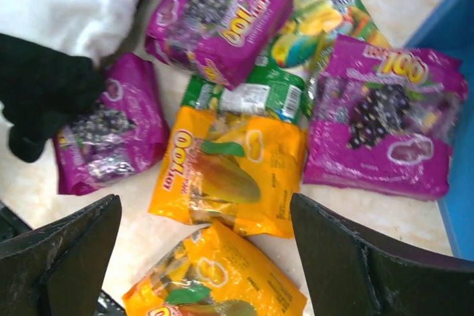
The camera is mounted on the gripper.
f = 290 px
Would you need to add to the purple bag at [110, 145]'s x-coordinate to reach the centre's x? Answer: yes
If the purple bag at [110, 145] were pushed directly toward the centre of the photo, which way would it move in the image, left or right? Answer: right
